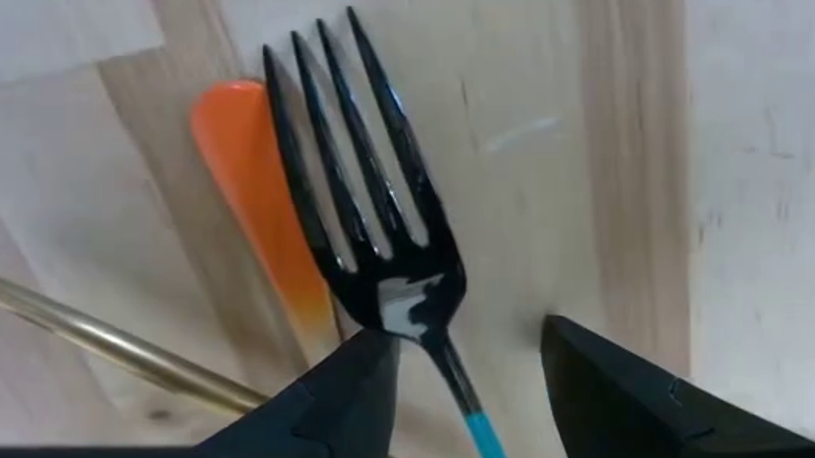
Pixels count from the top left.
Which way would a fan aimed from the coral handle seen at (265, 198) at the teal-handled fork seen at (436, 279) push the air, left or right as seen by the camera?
right
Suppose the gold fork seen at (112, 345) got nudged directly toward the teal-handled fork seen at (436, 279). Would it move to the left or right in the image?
right
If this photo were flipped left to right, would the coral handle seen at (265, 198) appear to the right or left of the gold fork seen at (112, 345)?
left
